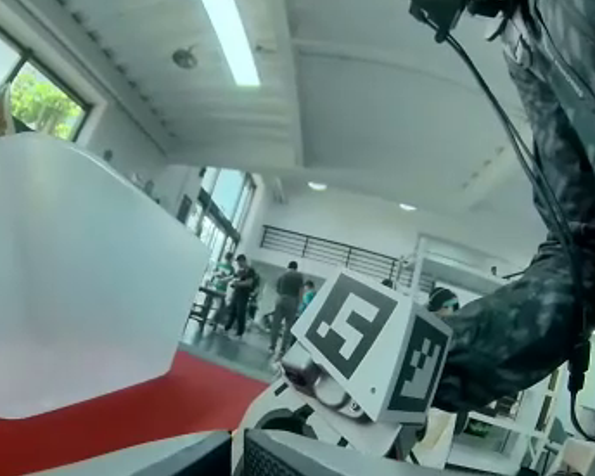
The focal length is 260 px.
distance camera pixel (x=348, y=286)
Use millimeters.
Approximately 165 mm
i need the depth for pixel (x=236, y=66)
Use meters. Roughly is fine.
Approximately 1.88 m
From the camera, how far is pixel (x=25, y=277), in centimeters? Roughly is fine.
Approximately 13 cm
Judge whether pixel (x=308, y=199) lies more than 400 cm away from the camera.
Yes
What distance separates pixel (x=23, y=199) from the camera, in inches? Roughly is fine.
Approximately 5 in
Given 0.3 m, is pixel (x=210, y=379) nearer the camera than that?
No
